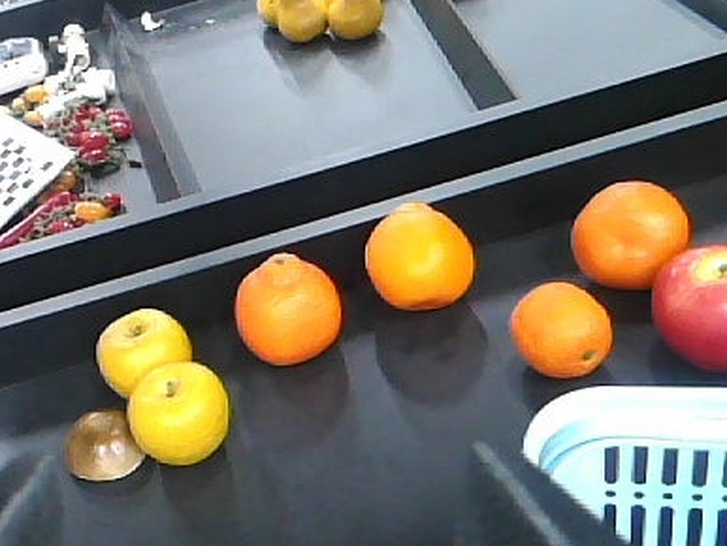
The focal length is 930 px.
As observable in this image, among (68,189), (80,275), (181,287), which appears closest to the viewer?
(181,287)

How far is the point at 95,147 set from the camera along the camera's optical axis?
3.696 ft

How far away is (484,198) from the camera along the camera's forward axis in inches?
34.68

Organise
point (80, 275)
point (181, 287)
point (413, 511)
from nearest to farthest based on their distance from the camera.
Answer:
point (413, 511) → point (181, 287) → point (80, 275)

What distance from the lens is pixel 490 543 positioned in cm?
10.7

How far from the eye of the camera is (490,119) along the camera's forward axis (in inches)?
37.83

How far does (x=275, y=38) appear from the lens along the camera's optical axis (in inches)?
52.67

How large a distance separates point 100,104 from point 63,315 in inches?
20.29

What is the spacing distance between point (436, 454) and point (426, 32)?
72.2 centimetres

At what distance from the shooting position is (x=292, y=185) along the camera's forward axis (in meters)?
0.932

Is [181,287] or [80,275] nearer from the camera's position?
[181,287]

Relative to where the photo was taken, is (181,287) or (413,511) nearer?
(413,511)

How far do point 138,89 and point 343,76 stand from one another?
0.270 metres

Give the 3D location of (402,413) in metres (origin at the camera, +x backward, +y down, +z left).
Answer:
(-0.761, 0.113, -0.031)

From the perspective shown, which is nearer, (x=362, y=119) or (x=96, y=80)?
(x=362, y=119)

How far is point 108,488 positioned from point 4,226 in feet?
1.375

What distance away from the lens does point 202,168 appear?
110.2 centimetres

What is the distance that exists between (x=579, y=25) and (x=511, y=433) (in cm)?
68.0

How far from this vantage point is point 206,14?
1.444 meters

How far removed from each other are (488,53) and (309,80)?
240mm

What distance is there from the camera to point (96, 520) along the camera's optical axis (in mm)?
711

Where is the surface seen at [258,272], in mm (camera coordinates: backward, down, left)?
(-794, -1, 89)

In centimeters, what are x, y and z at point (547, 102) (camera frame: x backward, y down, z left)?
(-96.7, -17.1, -18.2)
